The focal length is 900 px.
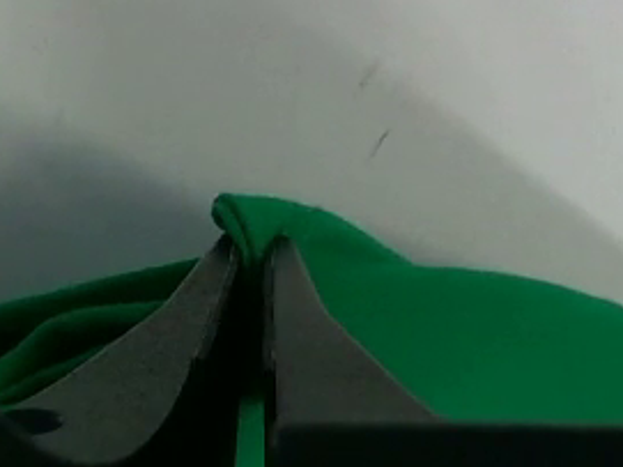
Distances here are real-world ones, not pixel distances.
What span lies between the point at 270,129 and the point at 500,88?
11.1 centimetres

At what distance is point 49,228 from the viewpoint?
301mm

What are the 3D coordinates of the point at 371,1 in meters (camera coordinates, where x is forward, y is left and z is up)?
(0.339, -0.023, 0.089)

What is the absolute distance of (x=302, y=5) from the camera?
325mm

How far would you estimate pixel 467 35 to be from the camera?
0.367 m

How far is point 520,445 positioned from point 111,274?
29.3 cm

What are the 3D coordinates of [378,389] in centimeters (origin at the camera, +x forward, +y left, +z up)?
(8.6, -0.6, -1.4)

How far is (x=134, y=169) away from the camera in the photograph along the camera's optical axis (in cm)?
31.1

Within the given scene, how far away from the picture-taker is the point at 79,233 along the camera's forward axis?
0.307 m

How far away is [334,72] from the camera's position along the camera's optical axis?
13.38 inches

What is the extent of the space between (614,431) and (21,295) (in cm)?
28.9

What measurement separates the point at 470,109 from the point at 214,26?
0.123 m

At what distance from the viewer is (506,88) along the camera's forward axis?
0.384m

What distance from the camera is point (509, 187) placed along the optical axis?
1.312 ft

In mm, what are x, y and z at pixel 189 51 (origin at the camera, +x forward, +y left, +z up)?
(309, 43, 63)

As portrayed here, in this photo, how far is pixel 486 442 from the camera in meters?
0.034
